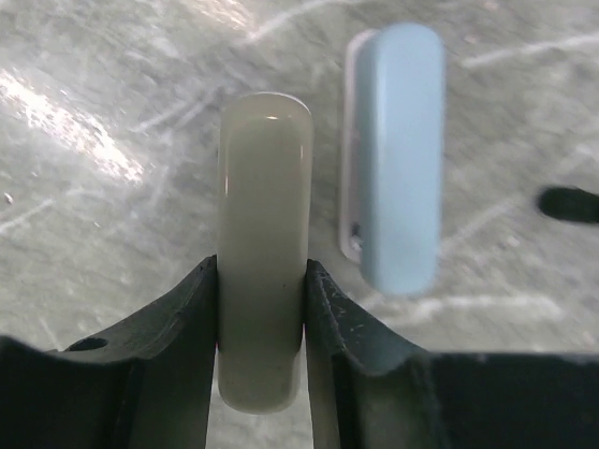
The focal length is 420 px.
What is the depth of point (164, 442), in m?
0.073
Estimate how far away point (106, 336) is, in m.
0.079
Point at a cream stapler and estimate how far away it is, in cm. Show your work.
Pixel: (264, 204)
Edge pixels: (253, 413), (268, 93)
Size in the image = √((268 - 253)² + (413 - 93)²) = 320 px
Actual size ≈ 10.2 cm
Distance = focal length × actual size / size in the image = 420 × 10.2 / 320 = 13.4 cm
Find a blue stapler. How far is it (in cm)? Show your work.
Pixel: (399, 150)
Edge pixels: (386, 294), (396, 24)
Size in the image = √((396 - 386)² + (294 - 24)²) = 270 px
Actual size ≈ 10.3 cm
Distance = focal length × actual size / size in the image = 420 × 10.3 / 270 = 16.0 cm
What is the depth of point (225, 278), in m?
0.127
